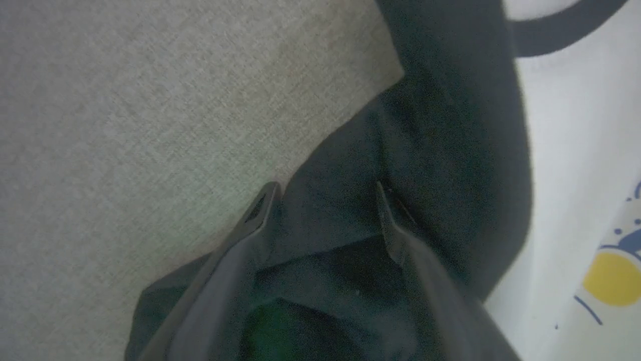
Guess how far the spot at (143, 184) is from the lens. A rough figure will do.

0.10 m

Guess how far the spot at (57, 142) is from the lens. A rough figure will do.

0.10 m

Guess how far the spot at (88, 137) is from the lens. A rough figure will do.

0.10 m

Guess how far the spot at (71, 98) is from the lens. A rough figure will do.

0.10 m

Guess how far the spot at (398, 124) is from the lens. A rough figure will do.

0.11 m

